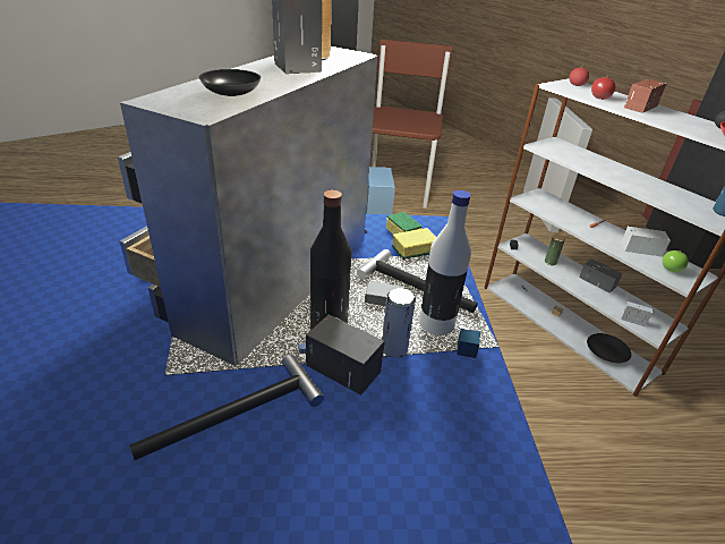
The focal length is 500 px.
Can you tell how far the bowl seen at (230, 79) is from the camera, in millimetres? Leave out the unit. 807
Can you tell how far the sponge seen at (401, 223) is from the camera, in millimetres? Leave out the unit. 1310
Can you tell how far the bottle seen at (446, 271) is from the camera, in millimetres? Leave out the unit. 935
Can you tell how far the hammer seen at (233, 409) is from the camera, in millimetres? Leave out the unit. 820
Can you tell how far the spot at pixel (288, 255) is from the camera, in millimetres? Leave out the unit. 968
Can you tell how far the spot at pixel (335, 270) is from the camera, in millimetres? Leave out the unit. 901
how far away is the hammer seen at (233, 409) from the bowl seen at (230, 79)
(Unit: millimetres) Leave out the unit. 533
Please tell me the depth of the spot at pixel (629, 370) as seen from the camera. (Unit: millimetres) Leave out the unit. 2045
